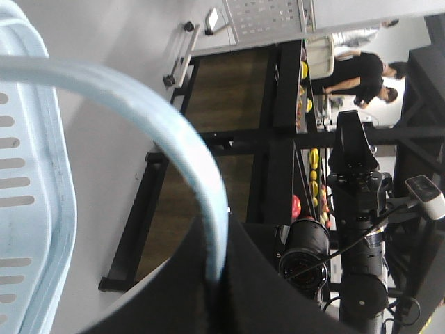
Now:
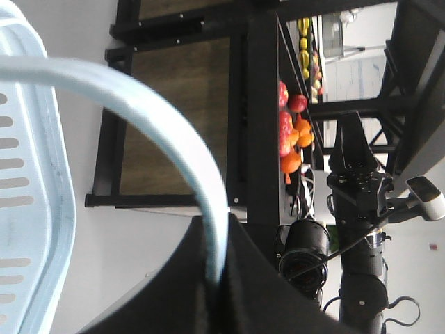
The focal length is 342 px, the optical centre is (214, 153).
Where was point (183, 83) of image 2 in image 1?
hidden
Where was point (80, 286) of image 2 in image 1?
out of view
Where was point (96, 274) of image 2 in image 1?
out of view
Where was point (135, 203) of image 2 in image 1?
hidden
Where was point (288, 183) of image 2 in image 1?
hidden
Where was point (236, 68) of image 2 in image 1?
[257, 179]
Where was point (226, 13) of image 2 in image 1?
[252, 137]
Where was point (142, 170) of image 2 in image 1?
[160, 259]
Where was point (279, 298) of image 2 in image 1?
on the gripper
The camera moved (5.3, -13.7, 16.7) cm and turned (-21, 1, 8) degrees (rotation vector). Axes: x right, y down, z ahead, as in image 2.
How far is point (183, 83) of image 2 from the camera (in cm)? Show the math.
In image 1: hidden, so can't triangulate
Depth by eye ≈ 130.4 cm
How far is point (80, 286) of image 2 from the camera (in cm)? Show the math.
In image 1: out of view, so can't triangulate
Depth by eye ≈ 132.0 cm
